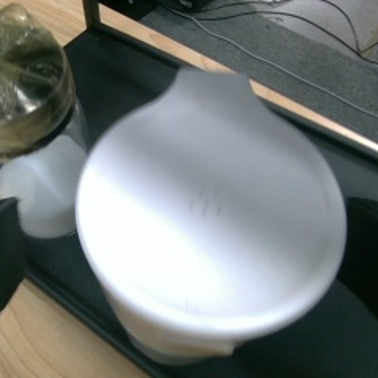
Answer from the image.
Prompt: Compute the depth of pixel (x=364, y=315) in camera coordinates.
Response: 20.0 cm

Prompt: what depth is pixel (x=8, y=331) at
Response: 17.9 cm

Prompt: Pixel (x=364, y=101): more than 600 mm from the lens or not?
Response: Yes

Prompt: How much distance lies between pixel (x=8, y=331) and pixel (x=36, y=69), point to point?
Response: 14.5 cm

